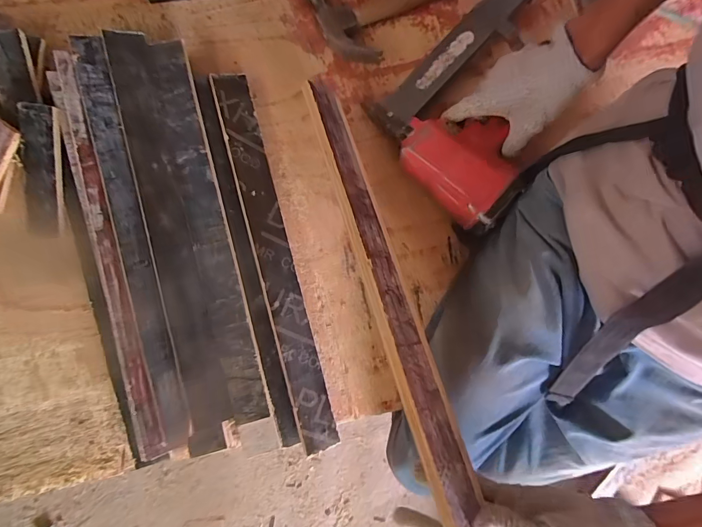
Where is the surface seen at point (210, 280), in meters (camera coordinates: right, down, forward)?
(-0.176, 0.021, 0.473)

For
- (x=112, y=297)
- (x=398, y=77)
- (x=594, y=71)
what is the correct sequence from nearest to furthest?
(x=594, y=71)
(x=112, y=297)
(x=398, y=77)

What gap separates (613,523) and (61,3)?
2.881 ft

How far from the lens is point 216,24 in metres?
0.535

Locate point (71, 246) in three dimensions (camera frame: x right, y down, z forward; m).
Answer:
(-0.366, -0.023, 0.491)

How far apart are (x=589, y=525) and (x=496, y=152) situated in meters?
0.412

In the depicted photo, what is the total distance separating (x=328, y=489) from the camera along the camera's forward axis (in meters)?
1.141

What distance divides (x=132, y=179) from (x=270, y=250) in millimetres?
186

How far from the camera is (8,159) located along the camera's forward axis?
46.5cm

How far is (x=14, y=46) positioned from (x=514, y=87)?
23.89 inches

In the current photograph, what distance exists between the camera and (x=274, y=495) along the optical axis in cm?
112.4

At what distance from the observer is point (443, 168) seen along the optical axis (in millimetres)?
462

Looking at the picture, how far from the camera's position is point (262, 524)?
111.6cm

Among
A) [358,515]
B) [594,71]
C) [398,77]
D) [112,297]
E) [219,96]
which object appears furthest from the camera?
[358,515]

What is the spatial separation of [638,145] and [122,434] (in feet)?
2.186

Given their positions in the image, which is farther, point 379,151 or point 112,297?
point 379,151

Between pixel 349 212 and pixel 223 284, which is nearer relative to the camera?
pixel 349 212

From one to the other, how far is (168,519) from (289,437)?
36.67 inches

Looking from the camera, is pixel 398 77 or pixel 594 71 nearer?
pixel 594 71

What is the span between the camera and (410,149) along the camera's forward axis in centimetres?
47.3

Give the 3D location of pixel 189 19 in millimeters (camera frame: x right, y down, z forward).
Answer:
(-228, -345, 531)

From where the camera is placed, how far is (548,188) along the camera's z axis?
0.420 metres

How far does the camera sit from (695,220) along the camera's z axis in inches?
11.88
